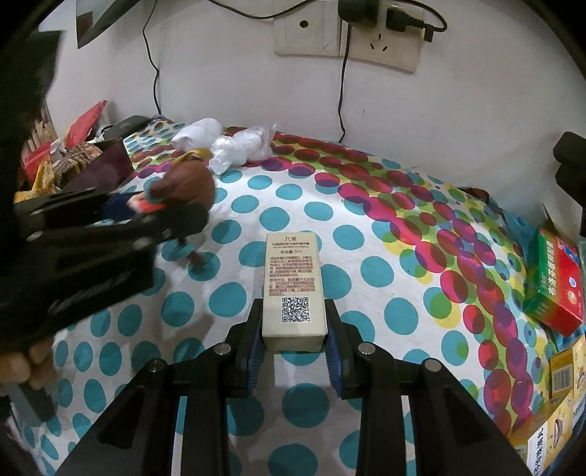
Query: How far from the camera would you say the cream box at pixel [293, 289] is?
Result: roughly 11 centimeters
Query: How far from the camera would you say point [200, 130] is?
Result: roughly 22 centimeters
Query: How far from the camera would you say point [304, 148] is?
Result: roughly 26 centimeters
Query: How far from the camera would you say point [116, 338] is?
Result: roughly 11 centimeters
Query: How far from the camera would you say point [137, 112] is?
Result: roughly 40 centimeters
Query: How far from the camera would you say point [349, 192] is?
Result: roughly 20 centimeters
